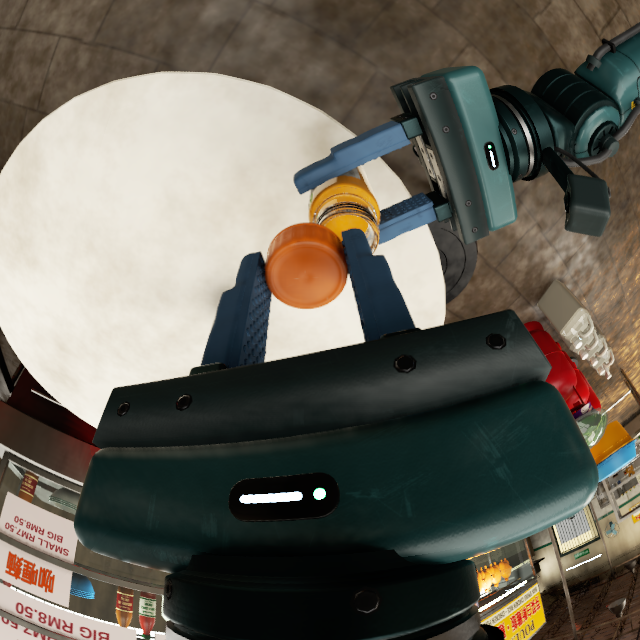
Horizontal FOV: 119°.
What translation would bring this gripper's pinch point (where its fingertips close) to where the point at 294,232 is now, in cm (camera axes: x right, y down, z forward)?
(-0.4, -0.8, -1.7)

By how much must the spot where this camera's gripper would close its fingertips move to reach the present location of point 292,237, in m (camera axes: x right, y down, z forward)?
(-0.005, -0.005, -0.021)

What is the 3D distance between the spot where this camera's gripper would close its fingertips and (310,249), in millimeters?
20

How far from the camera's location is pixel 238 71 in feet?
2.30

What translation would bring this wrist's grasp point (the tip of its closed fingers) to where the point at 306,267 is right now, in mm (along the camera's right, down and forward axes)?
(1, 7, -15)

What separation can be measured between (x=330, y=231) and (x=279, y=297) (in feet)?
0.13

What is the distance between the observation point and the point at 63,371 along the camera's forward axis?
16.60 inches

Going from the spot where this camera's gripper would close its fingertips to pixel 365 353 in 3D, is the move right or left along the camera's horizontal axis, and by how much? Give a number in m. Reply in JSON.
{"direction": "right", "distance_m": 0.017}

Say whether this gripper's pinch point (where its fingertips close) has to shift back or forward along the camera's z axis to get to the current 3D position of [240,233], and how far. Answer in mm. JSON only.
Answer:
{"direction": "forward", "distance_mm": 149}

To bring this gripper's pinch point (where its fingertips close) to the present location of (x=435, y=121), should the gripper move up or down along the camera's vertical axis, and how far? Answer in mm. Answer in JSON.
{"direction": "up", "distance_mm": 78}

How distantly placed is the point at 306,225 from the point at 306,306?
1.52 inches

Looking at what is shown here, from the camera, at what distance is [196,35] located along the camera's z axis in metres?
0.59

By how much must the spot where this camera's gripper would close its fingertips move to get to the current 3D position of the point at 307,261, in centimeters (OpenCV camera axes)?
(0.2, 0.5, -1.7)

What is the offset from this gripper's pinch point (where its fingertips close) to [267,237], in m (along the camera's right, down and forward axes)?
(-0.046, -0.054, 0.155)

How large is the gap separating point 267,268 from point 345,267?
0.04 m

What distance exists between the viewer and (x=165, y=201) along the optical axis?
26.5 centimetres

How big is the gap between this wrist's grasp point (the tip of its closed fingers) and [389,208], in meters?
0.09

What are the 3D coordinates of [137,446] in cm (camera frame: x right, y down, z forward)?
(-4.3, 3.0, 6.0)

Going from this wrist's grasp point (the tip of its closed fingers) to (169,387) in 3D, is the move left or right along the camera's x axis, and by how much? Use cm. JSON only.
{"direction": "left", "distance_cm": 3.1}

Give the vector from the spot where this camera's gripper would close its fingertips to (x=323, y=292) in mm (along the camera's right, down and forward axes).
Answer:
(9, 18, -5)
